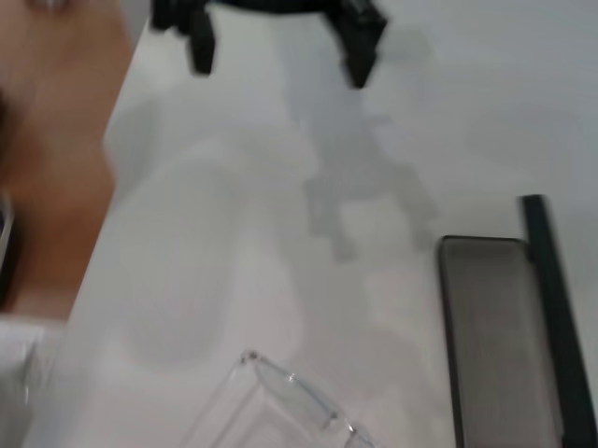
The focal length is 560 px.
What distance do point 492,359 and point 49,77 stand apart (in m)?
1.162

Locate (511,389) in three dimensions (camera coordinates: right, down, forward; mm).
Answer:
(139, 111, 385)

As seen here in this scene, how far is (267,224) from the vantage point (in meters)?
0.446

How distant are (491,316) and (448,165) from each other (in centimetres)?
14.2

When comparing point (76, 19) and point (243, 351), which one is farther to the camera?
point (76, 19)

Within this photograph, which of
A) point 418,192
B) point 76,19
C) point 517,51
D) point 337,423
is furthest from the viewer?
point 76,19

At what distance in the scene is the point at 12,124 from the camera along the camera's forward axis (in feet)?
3.811

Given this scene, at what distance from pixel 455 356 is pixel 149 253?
23.4 centimetres

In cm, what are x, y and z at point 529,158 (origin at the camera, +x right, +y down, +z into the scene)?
(19.6, -5.9, 50.0)

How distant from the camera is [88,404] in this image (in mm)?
365

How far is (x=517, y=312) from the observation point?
41.4 centimetres

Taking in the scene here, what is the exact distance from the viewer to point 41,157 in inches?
44.00

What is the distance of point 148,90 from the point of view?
1.729 ft

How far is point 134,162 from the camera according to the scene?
1.554ft

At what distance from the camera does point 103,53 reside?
1.280 metres

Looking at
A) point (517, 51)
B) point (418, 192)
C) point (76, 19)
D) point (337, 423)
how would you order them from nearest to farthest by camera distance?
point (337, 423) < point (418, 192) < point (517, 51) < point (76, 19)

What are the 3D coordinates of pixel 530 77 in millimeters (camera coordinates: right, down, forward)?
(219, -144, 557)

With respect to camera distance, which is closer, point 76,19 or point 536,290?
point 536,290

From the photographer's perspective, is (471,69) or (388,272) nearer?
(388,272)

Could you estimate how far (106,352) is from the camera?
0.383 m

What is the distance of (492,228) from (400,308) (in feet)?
0.357

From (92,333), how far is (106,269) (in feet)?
0.164

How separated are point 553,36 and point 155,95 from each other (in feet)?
1.341
